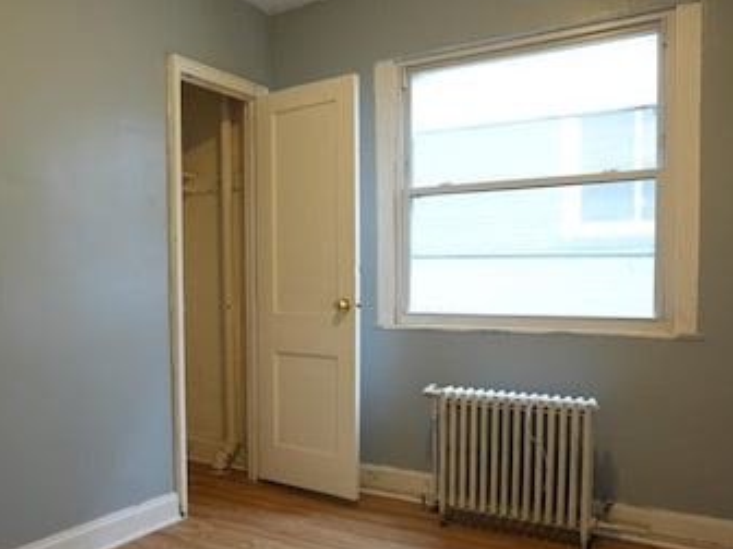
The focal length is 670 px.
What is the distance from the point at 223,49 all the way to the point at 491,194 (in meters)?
1.55

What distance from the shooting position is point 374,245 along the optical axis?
11.8ft

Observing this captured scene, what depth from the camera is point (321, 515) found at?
3197 millimetres

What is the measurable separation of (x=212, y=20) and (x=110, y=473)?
227cm

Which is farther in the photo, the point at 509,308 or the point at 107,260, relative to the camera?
the point at 509,308

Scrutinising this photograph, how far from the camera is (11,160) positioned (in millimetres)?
2357

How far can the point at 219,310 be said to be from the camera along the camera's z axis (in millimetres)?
4073

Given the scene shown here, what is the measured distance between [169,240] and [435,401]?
4.84ft

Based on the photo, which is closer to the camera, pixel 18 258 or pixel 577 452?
pixel 18 258

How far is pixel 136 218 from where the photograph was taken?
2.89m

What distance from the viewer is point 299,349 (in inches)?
138

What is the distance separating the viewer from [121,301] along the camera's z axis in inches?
110

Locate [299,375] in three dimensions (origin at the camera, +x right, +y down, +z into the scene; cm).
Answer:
(-36, 54, 351)

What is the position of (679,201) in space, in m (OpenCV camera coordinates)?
(1.25, -0.29, 2.99)

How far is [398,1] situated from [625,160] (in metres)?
1.36

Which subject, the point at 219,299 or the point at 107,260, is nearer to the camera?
the point at 107,260

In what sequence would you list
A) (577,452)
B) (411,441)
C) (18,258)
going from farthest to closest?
(411,441), (577,452), (18,258)

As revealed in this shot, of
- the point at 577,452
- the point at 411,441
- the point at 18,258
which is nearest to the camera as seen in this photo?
the point at 18,258

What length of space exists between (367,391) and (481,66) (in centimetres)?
173

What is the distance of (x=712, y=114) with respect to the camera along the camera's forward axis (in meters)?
2.93

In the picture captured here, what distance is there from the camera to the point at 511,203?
3324 mm

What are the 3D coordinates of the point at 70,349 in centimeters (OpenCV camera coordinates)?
(-121, 30, 256)

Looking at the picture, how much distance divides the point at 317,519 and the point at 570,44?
2.48 m
